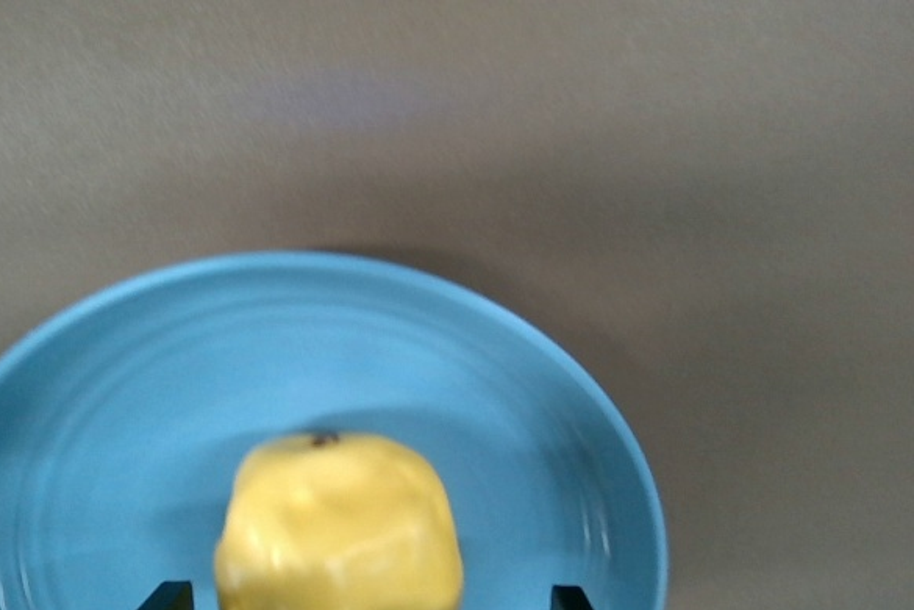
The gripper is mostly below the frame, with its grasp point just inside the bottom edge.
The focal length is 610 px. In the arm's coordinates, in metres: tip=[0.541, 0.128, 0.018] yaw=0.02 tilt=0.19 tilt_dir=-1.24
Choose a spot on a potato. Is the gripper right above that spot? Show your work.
Potato: at (338, 588)
Spot straight below the gripper: (378, 598)
Error right in the picture ≈ -0.008 m
Error up in the picture ≈ 0.024 m
Picture right, in the arm's axes = (cos(yaw), sin(yaw)) = (cos(0.02), sin(0.02)) = (1.000, 0.020)
Picture up, in the arm's axes = (-sin(yaw), cos(yaw)) = (-0.020, 1.000)
Move = error right · picture right + error up · picture up = -0.008 · (1.000, 0.020) + 0.024 · (-0.020, 1.000) = (-0.008, 0.024) m
Target = tip + move = (0.541, 0.128) + (-0.008, 0.024) = (0.533, 0.152) m
Distance to move = √((-0.008)² + 0.024²) = 0.025 m
Lined up (within 0.02 m)? 0.025 ≥ 0.02, so no
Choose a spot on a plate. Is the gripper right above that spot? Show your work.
Plate: at (102, 424)
Spot straight below the gripper: (378, 598)
Error right in the picture ≈ -0.073 m
Error up in the picture ≈ 0.046 m
Picture right, in the arm's axes = (cos(yaw), sin(yaw)) = (cos(0.02), sin(0.02)) = (1.000, 0.020)
Picture up, in the arm's axes = (-sin(yaw), cos(yaw)) = (-0.020, 1.000)
Move = error right · picture right + error up · picture up = -0.073 · (1.000, 0.020) + 0.046 · (-0.020, 1.000) = (-0.074, 0.045) m
Target = tip + move = (0.541, 0.128) + (-0.074, 0.045) = (0.467, 0.173) m
Distance to move = √((-0.074)² + 0.045²) = 0.087 m
Lined up (within 0.02 m)? 0.087 ≥ 0.02, so no
